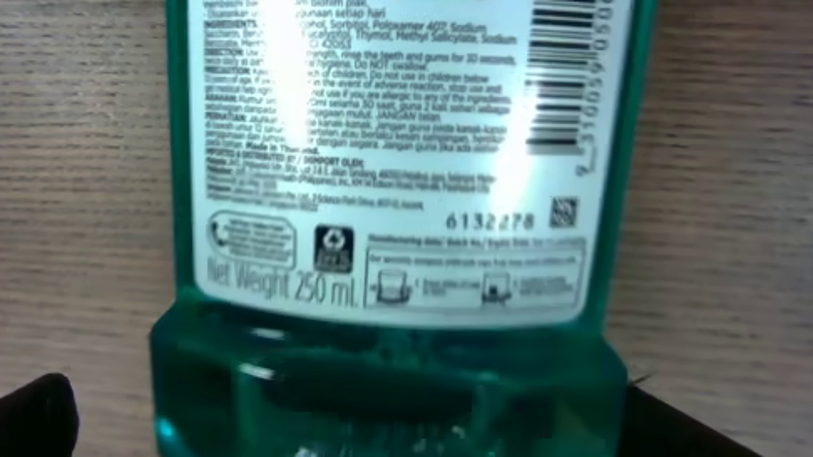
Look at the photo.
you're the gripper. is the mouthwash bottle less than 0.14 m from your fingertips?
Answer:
Yes
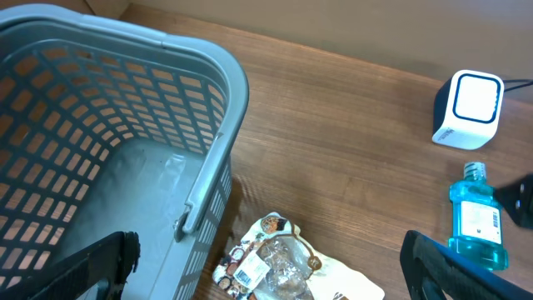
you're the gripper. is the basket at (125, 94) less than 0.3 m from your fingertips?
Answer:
No
